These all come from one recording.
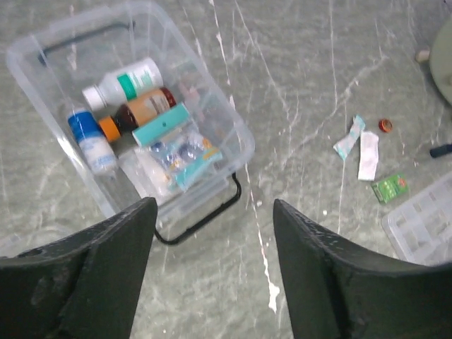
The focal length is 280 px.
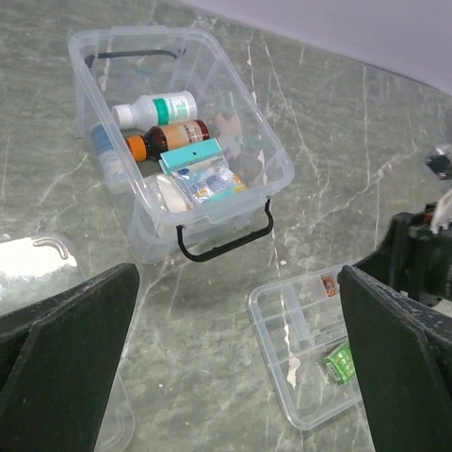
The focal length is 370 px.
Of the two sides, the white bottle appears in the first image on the left.
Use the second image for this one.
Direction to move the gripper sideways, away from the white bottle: right.
